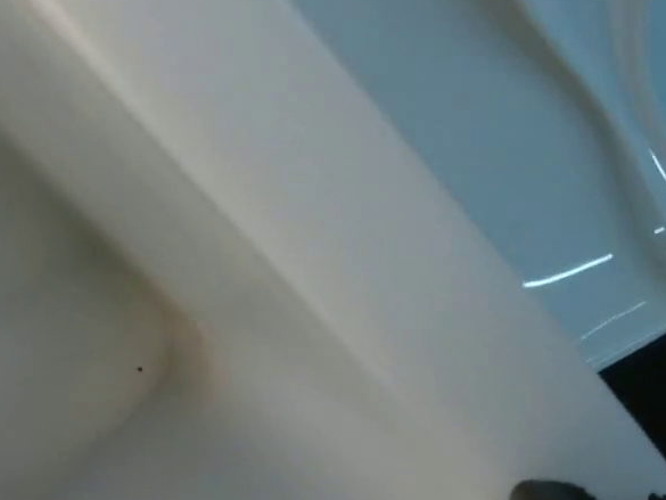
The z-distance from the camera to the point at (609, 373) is 11 inches.
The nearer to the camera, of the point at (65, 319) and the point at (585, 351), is the point at (65, 319).
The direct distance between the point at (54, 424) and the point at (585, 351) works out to 5 inches.
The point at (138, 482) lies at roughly 9 inches from the camera.
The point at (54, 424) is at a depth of 9 inches.
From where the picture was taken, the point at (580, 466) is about 5 inches away.
